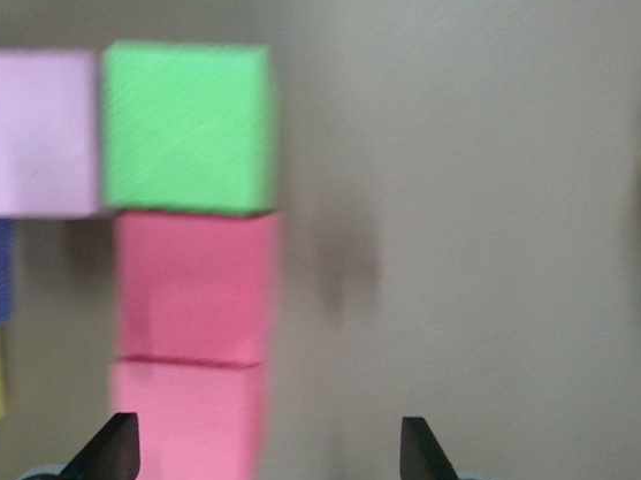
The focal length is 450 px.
**Question:** whats the distance to the pink block at pixel (23, 121) from the gripper fingers
Give it in cm. No need to be exact. Leave out the unit.
**Answer:** 16

**Question:** whats the distance to the green block at pixel (189, 109) from the gripper fingers
Give it in cm. No need to be exact. Leave out the unit.
**Answer:** 13

**Question:** whats the distance to the pink-red block at pixel (195, 274) from the gripper fingers
Give it in cm. No need to be exact. Leave out the unit.
**Answer:** 7

